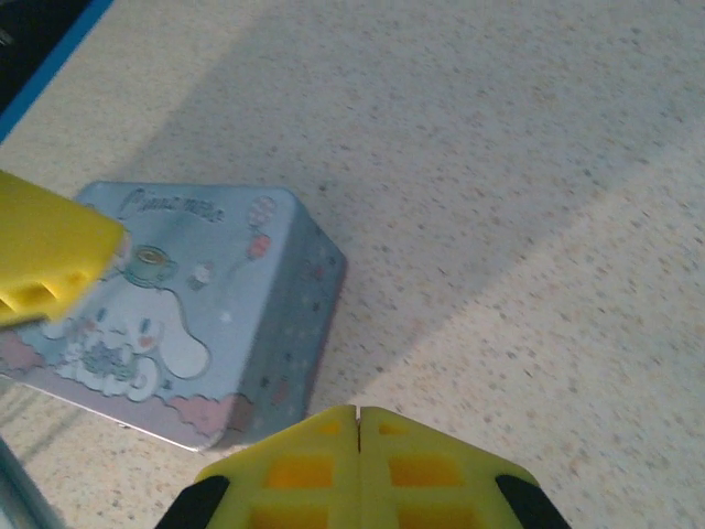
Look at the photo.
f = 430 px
Q1. which one is more distant the point at (196, 47) or the box near (186, 309)
A1. the point at (196, 47)

Q2. which one is more distant the point at (47, 27) or the point at (494, 71)
A2. the point at (47, 27)

Q3. which one is more distant the point at (15, 118) or the point at (175, 34)
A3. the point at (15, 118)

Q4. dist the point at (449, 206) to the box near (186, 309)?
A4. 16.3 cm

Q5. Let me know the depth of the point at (545, 47).
A5. 28.6 cm

Q6. Say the depth of the point at (449, 206).
A6. 26.7 cm

